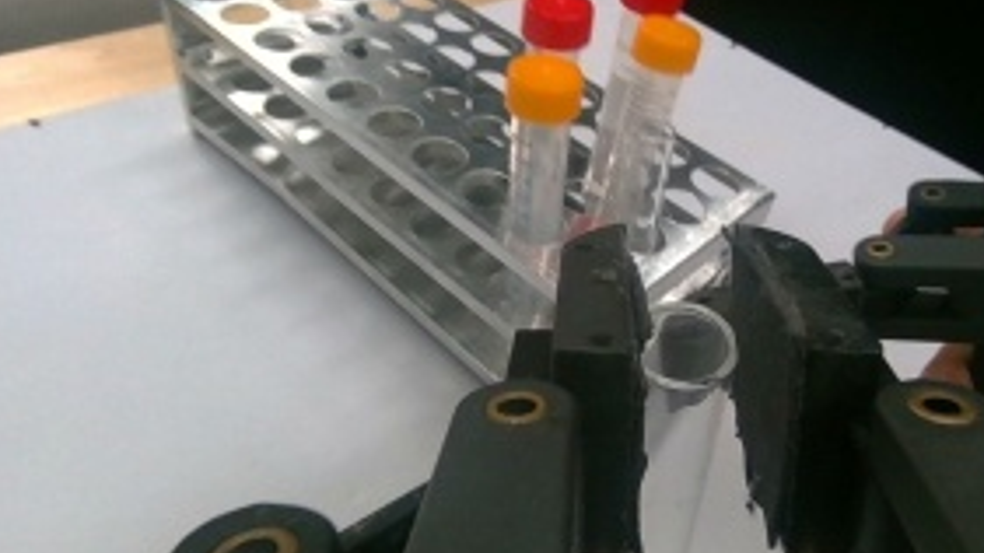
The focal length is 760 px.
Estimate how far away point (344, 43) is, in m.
0.300
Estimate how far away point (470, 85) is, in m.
0.292
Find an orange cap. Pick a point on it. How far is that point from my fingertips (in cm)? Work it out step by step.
Where the fingertips would meet: pixel (669, 293), depth ~ 11.2 cm
Orange cap: pixel (544, 78), depth ~ 19.9 cm
Forward = object depth - fingertip depth = 19.9 - 11.2 = 8.7 cm
Right of the fingertips ~ -2.5 cm
Down from the fingertips ~ -5.5 cm
Distance = sqrt(forward**2 + right**2 + down**2) = sqrt(8.7**2 + (-2.5)**2 + (-5.5)**2) = 10.6 cm
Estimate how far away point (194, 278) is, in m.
0.294
